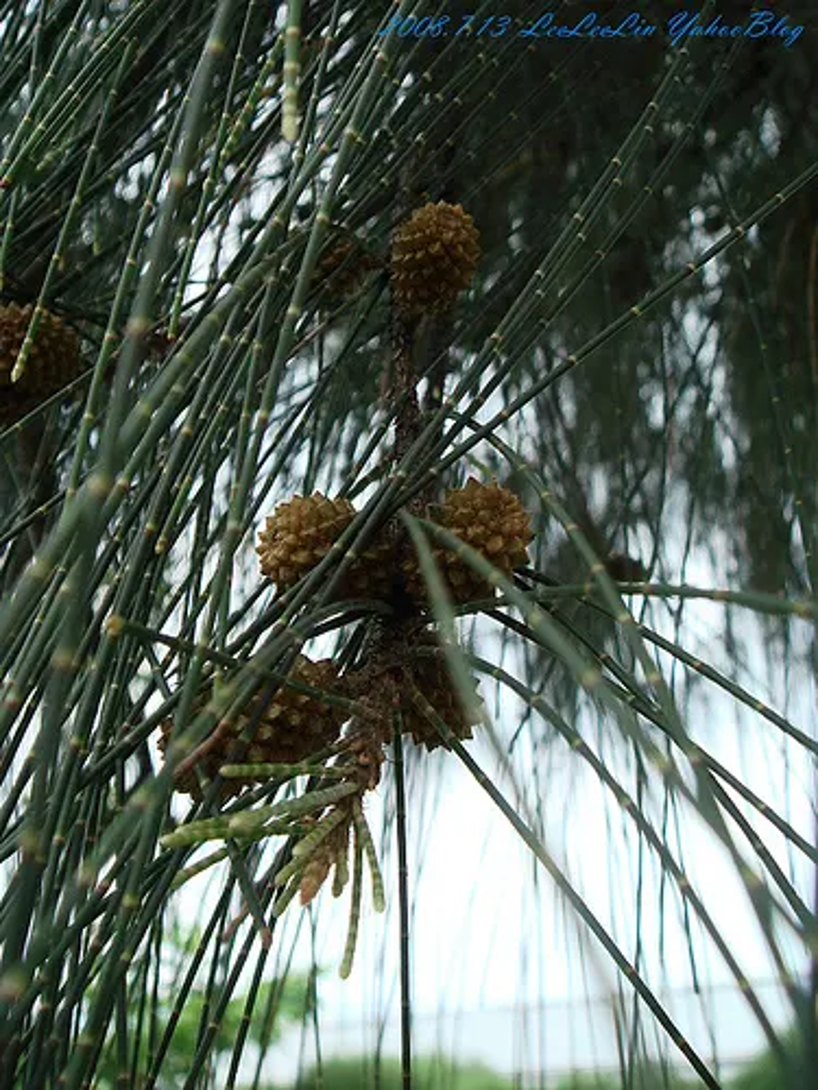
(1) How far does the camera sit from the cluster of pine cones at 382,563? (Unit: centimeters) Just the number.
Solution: 25.4
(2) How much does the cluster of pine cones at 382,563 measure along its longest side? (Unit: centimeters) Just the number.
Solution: 8.0
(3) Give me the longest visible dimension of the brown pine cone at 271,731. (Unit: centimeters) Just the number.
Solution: 2.3
